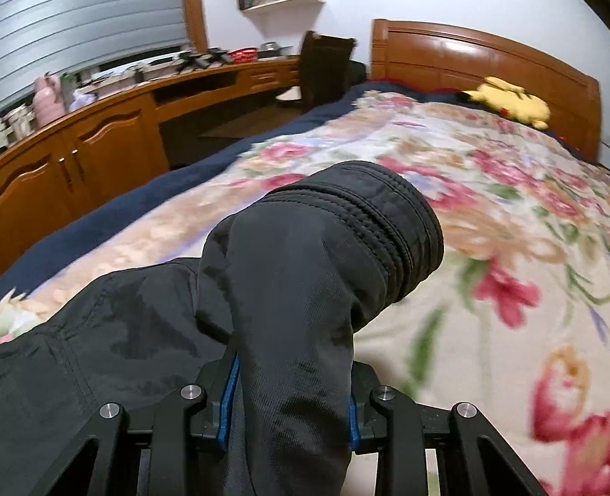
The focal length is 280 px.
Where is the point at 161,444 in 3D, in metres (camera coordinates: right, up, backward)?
(-0.034, -0.047, -0.050)

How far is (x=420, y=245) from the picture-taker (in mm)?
130

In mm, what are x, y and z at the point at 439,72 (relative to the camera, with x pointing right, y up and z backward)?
(741, 949, -1191)

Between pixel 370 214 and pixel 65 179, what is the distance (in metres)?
1.012

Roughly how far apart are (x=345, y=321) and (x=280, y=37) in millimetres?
2138

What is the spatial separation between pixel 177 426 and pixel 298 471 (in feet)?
0.135

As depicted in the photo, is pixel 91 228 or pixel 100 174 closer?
pixel 91 228

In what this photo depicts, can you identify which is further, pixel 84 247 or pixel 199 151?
pixel 199 151

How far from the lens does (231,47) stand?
63.29 inches

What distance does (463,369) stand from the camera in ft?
0.657

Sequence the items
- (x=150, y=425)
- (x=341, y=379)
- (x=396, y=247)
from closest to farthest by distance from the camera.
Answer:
1. (x=150, y=425)
2. (x=341, y=379)
3. (x=396, y=247)

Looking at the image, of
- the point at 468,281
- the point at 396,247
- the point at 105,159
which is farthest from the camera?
the point at 105,159

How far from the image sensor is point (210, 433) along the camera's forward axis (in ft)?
0.199

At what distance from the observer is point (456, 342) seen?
0.223 meters

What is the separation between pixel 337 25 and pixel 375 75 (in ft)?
1.496

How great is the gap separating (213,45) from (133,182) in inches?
49.87

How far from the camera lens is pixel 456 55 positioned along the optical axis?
110.1 centimetres

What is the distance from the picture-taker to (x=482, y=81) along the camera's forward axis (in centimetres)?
108.3

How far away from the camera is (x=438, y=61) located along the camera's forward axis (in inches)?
46.09

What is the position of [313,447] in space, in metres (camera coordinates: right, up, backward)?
(0.004, -0.062, -0.073)

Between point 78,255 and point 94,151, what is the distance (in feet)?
2.037

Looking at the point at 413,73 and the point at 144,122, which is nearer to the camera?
the point at 144,122

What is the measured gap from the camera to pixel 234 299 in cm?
10.6
